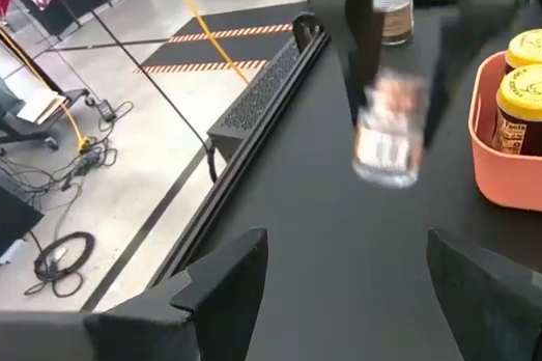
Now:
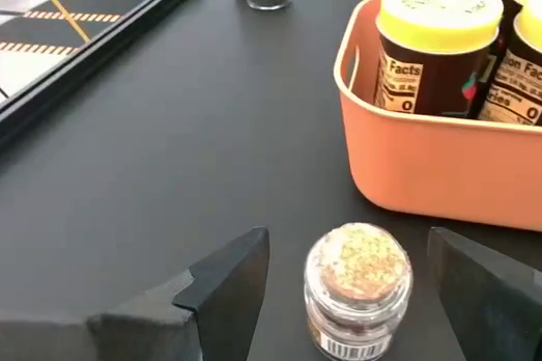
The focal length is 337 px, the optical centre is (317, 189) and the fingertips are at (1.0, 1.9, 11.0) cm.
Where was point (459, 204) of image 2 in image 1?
out of view
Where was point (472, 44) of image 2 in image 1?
out of view
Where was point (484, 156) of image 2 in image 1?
out of view
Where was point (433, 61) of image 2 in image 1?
[532, 124]
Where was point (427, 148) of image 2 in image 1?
[529, 172]
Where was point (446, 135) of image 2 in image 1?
[541, 166]
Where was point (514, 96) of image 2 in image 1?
out of view
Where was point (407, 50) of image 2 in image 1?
[516, 118]
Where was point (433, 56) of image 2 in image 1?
[532, 122]
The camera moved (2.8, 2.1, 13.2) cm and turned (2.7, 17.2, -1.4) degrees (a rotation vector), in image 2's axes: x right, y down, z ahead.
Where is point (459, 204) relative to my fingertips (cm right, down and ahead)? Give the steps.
In image 1: out of view, so can't triangulate
Estimated depth ≈ 17.4 cm
Right of the camera = (x − centre x) × depth / focal length = (459 − 317) × 17.4 / 337 = 7.3 cm
Down from the camera = (y − centre y) × depth / focal length = (204 − 189) × 17.4 / 337 = 0.8 cm
From the fingertips = (right, down, depth) − fingertips = (7.3, 0.8, 17.4) − (1.0, 1.9, 11.0) = (6.3, -1.1, 6.4) cm
Would closing now pinch that exact spot? no
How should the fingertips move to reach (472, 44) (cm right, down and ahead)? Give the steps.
In image 1: out of view, so can't triangulate
Estimated depth ≈ 13.0 cm
Right of the camera = (x − centre x) × depth / focal length = (472 − 317) × 13.0 / 337 = 6.0 cm
Down from the camera = (y − centre y) × depth / focal length = (44 − 189) × 13.0 / 337 = -5.6 cm
From the fingertips = (right, down, depth) − fingertips = (6.0, -5.6, 13.0) − (1.0, 1.9, 11.0) = (5.0, -7.5, 2.0) cm
Would closing now pinch that exact spot? no
